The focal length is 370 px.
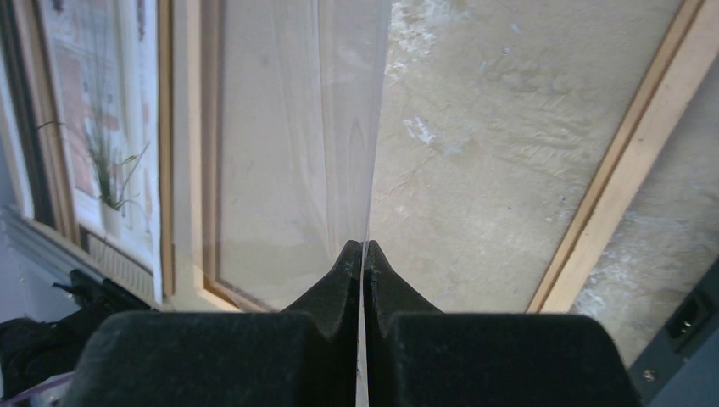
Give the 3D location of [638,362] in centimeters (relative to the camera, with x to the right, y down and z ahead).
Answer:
(17.9, 10.0, 23.9)

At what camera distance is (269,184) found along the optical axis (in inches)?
13.26

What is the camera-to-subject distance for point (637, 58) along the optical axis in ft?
0.630

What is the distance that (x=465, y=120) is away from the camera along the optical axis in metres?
0.242

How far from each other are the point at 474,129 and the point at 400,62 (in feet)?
0.220

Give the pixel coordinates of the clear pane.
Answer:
(297, 127)

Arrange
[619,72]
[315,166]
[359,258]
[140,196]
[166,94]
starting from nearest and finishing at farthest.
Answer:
[359,258], [619,72], [315,166], [166,94], [140,196]

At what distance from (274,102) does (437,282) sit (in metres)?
0.198

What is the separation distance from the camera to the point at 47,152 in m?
0.487

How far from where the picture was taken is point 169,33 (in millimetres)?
329

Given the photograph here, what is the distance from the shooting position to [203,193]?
0.381 m

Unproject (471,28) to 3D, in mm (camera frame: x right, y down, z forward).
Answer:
(64, -110, 222)

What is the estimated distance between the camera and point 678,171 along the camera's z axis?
0.201 m

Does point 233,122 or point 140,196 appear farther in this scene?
point 140,196

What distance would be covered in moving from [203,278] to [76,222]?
0.245 m

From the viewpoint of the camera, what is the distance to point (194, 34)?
31.8cm

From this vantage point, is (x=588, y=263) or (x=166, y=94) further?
(x=166, y=94)

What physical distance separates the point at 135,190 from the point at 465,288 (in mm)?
386
